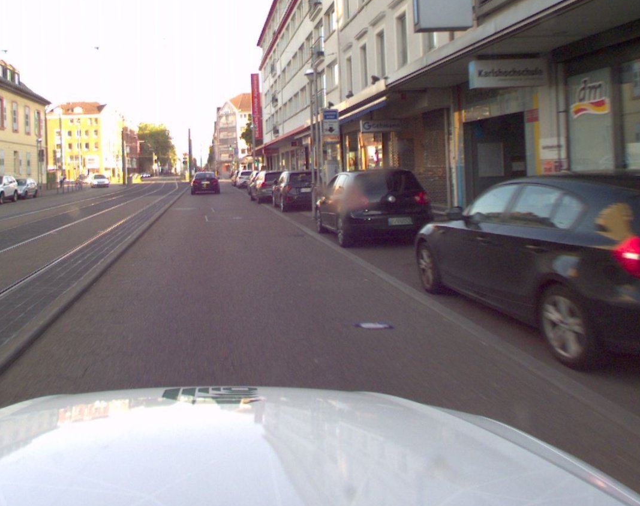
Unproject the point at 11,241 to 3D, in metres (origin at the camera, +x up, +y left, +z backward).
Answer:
(0.17, 6.75, -11.81)

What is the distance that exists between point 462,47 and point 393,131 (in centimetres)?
819

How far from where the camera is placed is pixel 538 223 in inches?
211

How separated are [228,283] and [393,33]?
49.5ft

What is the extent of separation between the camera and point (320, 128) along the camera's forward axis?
1678 cm

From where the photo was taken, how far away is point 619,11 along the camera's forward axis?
868 centimetres

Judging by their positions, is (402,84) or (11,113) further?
(11,113)

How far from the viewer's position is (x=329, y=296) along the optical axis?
7.30 m

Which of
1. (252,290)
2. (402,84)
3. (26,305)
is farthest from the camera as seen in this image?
(402,84)

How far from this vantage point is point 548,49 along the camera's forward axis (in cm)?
1127

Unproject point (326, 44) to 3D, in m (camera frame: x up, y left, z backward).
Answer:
(11.02, -0.28, -30.69)

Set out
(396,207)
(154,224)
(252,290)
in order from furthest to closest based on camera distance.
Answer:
(154,224) > (396,207) > (252,290)

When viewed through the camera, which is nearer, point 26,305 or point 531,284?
point 531,284

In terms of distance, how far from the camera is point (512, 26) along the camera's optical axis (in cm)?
946

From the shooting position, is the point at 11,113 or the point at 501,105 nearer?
the point at 501,105

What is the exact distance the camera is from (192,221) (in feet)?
56.7

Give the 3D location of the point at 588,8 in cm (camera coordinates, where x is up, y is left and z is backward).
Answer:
(329, -354, -835)

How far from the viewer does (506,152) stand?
1578cm

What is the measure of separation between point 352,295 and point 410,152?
41.3ft

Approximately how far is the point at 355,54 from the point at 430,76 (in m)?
12.1

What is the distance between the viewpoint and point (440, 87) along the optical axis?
52.2ft

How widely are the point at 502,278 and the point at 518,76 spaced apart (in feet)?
23.1

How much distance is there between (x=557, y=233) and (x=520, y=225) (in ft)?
1.58
